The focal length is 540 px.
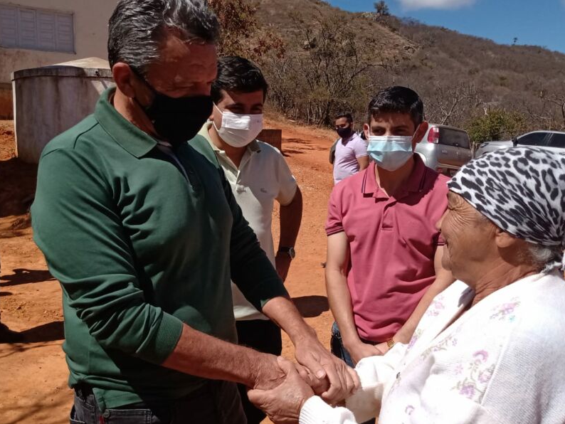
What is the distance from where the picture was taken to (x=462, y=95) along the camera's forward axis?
2903 centimetres

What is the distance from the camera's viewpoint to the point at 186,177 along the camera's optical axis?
176 centimetres

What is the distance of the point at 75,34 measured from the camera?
15.2m

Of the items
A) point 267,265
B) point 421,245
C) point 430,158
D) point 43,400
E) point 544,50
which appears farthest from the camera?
point 544,50

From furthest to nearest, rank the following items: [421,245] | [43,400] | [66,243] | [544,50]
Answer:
[544,50] > [43,400] > [421,245] > [66,243]

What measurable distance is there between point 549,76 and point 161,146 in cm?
5855

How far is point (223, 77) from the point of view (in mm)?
2929

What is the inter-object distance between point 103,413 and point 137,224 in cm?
61

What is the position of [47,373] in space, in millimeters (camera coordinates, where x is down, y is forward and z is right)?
(1407, 4639, -2052)

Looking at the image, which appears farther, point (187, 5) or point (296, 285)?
point (296, 285)

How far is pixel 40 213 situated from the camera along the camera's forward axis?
153 cm

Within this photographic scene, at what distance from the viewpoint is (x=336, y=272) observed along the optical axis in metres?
2.90

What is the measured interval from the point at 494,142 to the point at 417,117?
14962 mm

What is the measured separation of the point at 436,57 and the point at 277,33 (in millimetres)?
19210

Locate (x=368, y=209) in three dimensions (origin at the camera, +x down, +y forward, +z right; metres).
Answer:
(-0.01, 2.79, 0.45)

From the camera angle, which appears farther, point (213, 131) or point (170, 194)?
point (213, 131)

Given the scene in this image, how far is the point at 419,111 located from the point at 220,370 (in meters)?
1.94

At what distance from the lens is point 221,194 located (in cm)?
195

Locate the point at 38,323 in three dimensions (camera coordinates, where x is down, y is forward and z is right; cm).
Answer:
(120, 576, -264)

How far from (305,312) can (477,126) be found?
18.5 meters

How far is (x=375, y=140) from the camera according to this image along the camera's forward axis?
289 centimetres

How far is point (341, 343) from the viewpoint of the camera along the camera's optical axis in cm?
296
